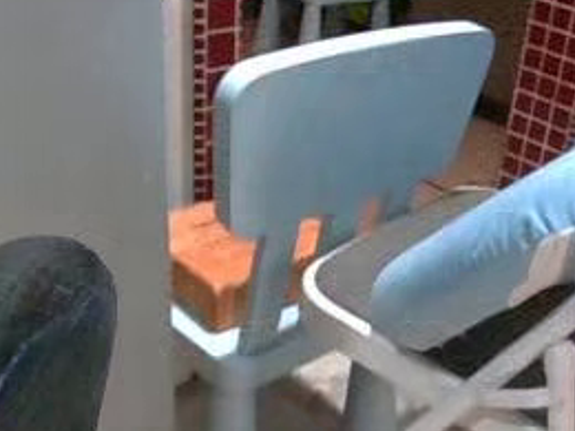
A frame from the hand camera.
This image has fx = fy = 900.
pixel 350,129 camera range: 86.2 centimeters
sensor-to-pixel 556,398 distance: 66.1 centimeters
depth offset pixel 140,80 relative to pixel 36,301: 51.4 centimeters
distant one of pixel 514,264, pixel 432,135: pixel 432,135
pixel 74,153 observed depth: 57.8 centimeters
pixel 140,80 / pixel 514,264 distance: 28.2 centimeters
